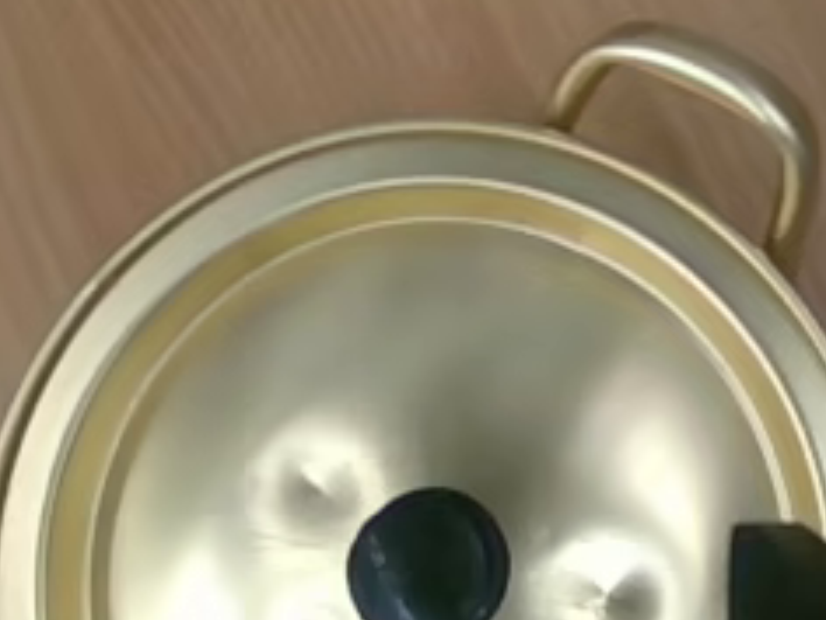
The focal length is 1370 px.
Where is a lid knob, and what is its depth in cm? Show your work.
Location: (425, 569)
Opposite edges: (348, 567), (509, 567)
Span in the image = 509 - 348 = 161 px
Real span ≈ 2.9 cm
Depth = focal length × real span / span in the image = 1370 × 2.9 / 161 = 24.7 cm
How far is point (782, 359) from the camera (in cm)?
25.3
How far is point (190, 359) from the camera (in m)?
0.273
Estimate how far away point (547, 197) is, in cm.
26.4
